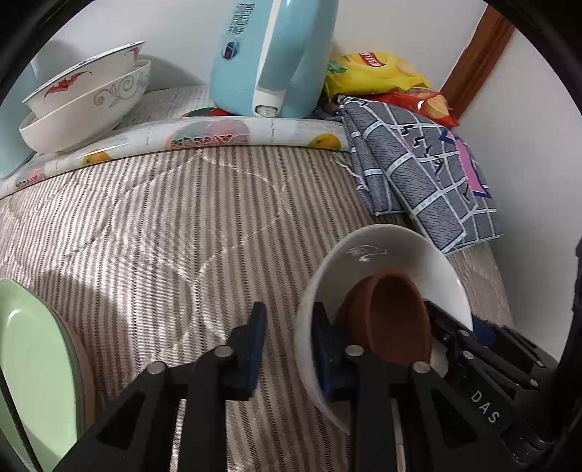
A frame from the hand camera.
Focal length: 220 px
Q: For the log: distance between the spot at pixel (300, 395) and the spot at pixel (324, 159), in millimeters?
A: approx 222 millimeters
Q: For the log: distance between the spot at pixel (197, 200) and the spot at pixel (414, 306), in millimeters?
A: approx 175 millimeters
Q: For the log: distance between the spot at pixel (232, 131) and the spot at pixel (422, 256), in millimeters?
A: approx 191 millimeters
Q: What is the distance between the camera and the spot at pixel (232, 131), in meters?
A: The camera is 0.185 meters from the spot at pixel (232, 131).
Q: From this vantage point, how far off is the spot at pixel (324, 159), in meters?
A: The spot at pixel (324, 159) sits about 0.227 meters away.
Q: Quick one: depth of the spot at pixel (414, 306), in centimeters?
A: Close to 12.0 centimeters.
